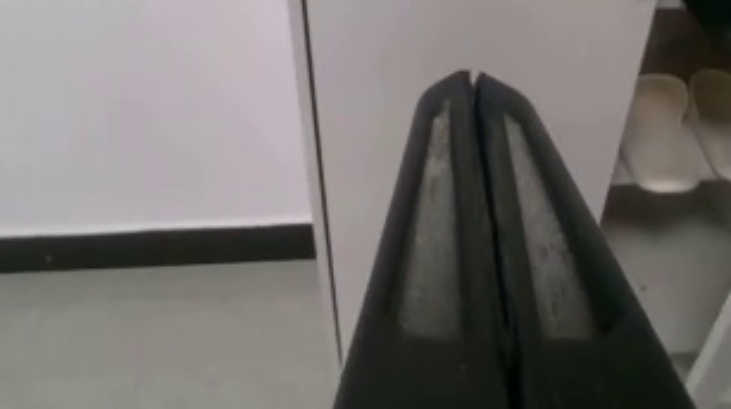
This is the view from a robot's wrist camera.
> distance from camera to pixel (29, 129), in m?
0.912
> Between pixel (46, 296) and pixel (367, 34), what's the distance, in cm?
74.1
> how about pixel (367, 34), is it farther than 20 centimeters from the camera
Yes
